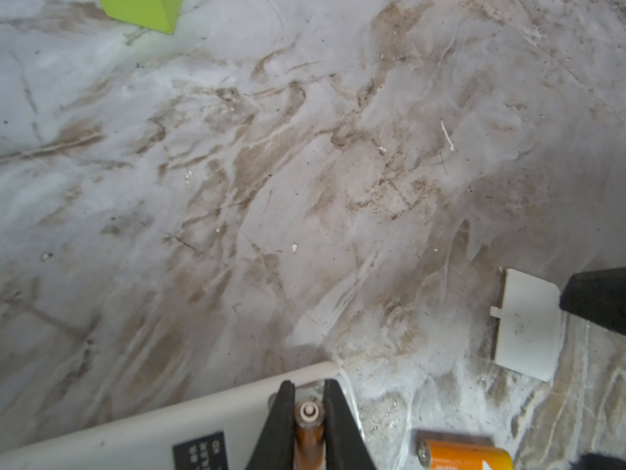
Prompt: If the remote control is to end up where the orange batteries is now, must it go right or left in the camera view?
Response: Right.

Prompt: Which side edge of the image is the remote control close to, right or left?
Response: Left.

